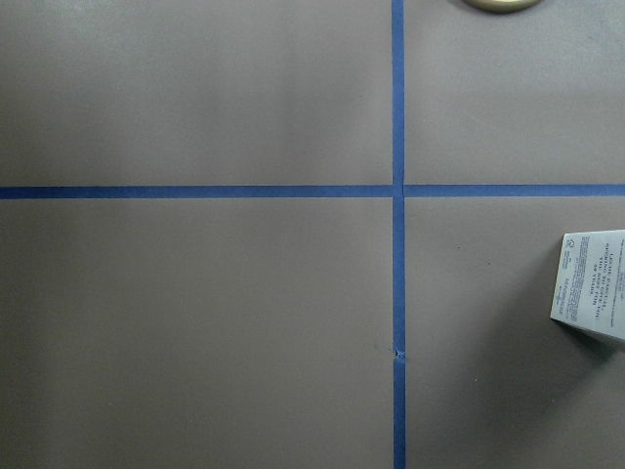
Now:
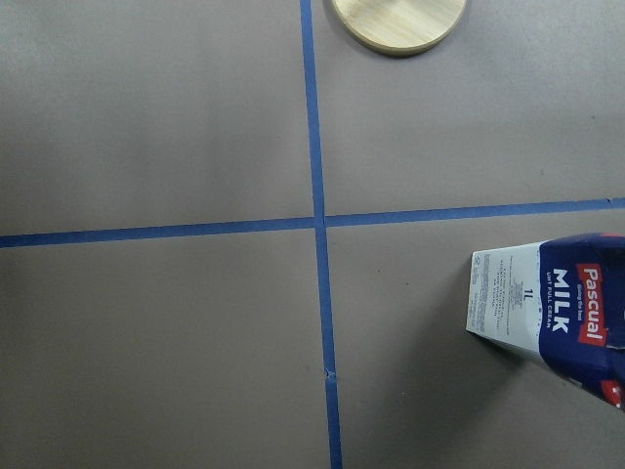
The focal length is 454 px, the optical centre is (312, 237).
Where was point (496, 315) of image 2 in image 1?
[596, 304]
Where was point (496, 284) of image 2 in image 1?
[597, 270]
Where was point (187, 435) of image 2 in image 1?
[246, 405]
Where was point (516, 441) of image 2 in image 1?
[594, 439]
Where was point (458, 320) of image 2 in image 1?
[542, 307]
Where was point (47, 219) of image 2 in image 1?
[110, 171]
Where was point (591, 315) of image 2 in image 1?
out of view
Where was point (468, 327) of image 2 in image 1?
[553, 315]
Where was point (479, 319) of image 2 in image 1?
[569, 307]
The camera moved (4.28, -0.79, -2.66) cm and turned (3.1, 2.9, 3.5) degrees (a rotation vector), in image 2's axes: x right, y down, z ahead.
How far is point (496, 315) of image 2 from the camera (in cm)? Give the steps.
In image 1: (596, 304)
Lens distortion: small
Corrected for the turn = (596, 304) rotated by (-3.1, -2.9, -3.5) degrees = (571, 310)
Shift in x = 571 − 496 = 75 px
Pixels from centre = 571 − 312 = 259 px
Depth = (focal length × move right − pixels from centre × move ahead) ÷ shift = (454 × 4.28 − 259 × (-2.66)) ÷ 75 = (1943.12 − (-688.94)) ÷ 75 = 2632.06 ÷ 75 = 35.1 cm
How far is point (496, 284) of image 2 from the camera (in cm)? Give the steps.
In image 1: (597, 270)
Lens distortion: small
Corrected for the turn = (597, 270) rotated by (-3.1, -2.9, -3.5) degrees = (569, 277)
Shift in x = 569 − 496 = 73 px
Pixels from centre = 569 − 312 = 257 px
Depth = (focal length × move right − pixels from centre × move ahead) ÷ shift = (454 × 4.28 − 257 × (-2.66)) ÷ 73 = (1943.12 − (-683.62)) ÷ 73 = 2626.74 ÷ 73 = 36.0 cm
